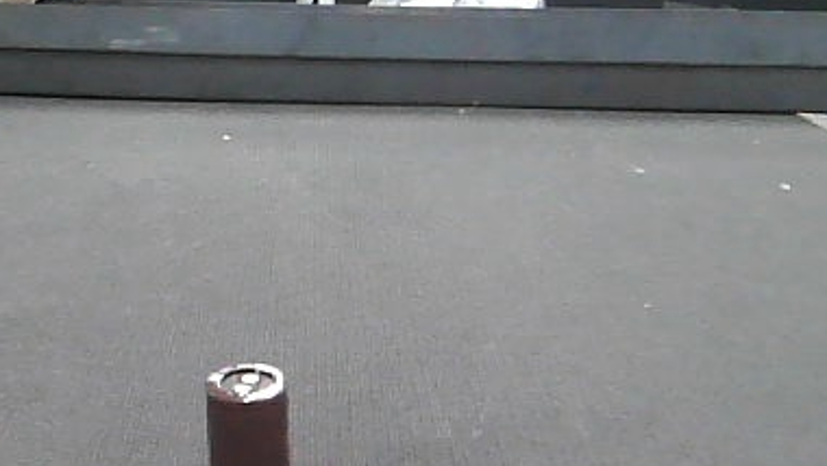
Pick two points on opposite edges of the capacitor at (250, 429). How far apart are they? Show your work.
True size ~ 2.9 cm
Endpoints: (206, 431), (287, 429)
Apparent size = sqrt((287 - 206)**2 + (431 - 429)**2) = 81 px
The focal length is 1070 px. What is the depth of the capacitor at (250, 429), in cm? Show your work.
Depth = focal length * true size / apparent size = 1070 * 2.9 / 81 = 38.3 cm
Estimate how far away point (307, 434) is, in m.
0.43
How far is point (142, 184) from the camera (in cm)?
71.2
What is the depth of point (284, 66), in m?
0.90
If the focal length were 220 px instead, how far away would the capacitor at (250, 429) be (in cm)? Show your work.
Depth = focal length * true size / apparent size = 220 * 2.9 / 81 = 7.9 cm
